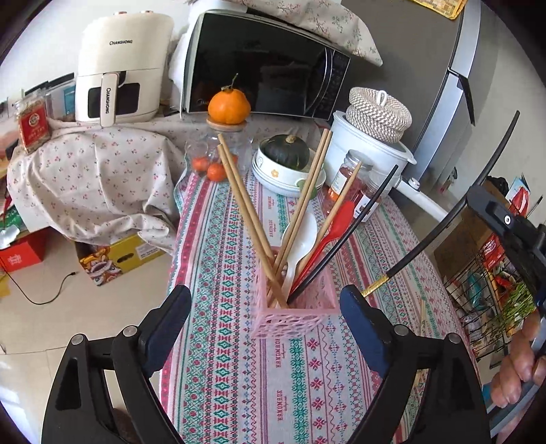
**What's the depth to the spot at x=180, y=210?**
Estimated at 0.498m.

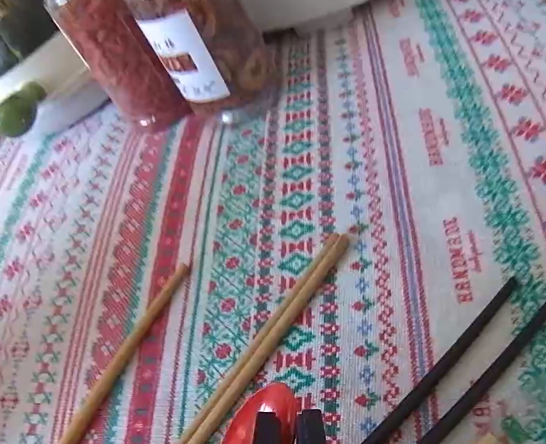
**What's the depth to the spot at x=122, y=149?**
Estimated at 0.306m.

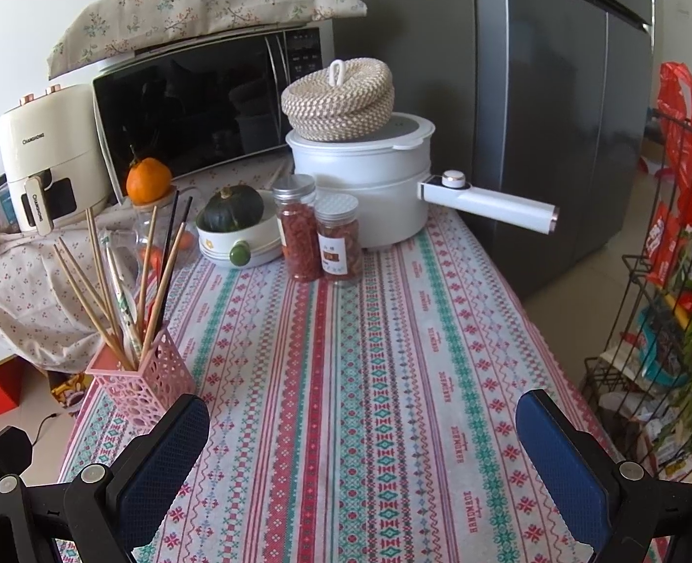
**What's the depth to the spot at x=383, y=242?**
Estimated at 0.563m.

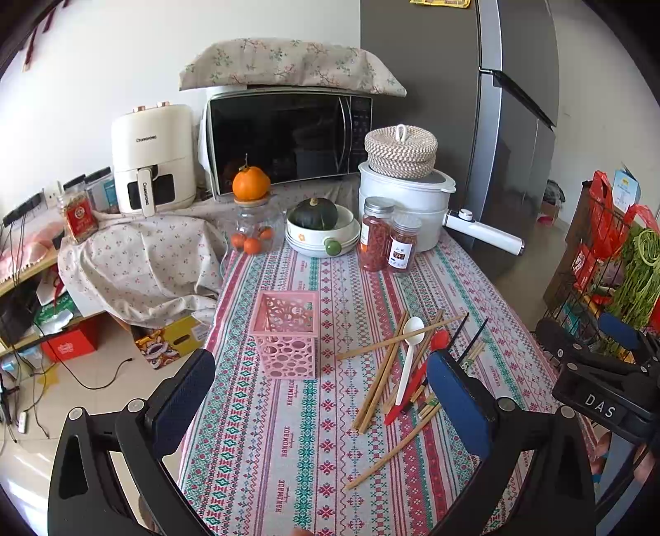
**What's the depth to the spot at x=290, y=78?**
Estimated at 0.450m.

